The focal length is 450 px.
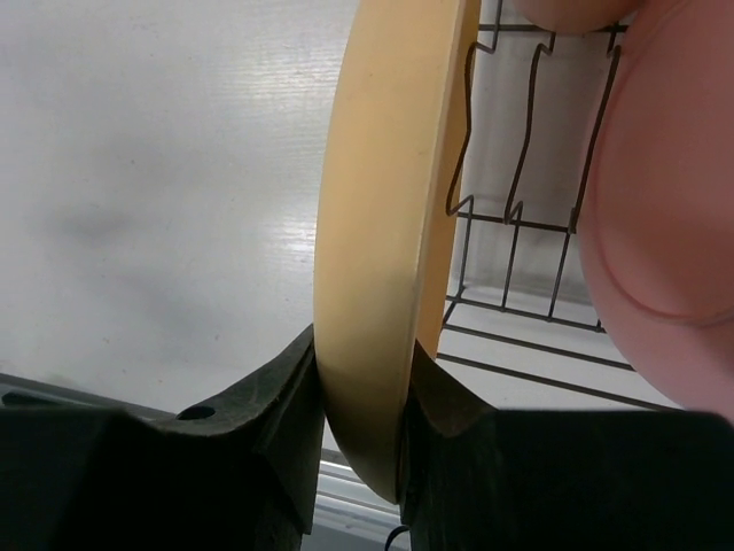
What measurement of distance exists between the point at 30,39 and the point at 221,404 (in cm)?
48.3

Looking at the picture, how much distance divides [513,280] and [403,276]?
10.12 inches

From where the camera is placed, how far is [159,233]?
42.3 cm

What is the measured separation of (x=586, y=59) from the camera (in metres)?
0.26

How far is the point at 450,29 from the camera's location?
0.247 feet

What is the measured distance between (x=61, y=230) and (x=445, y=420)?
0.53 metres

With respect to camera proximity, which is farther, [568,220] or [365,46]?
[568,220]

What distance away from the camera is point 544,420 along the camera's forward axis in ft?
0.11

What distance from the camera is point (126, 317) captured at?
1.587ft

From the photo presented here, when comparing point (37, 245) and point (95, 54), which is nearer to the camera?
point (95, 54)

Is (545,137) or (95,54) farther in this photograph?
(95,54)

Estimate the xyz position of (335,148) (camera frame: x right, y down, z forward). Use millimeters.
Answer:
(-7, -23, 83)

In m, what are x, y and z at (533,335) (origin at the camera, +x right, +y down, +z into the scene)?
(0.115, 0.046, 0.328)

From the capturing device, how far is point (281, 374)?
0.10 metres

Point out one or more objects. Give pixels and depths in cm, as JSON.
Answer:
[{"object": "rack", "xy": [540, 224], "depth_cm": 29.3}]

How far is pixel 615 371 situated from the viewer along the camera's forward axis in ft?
1.04

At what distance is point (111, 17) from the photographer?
360mm

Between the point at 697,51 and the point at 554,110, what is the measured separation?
0.11 m
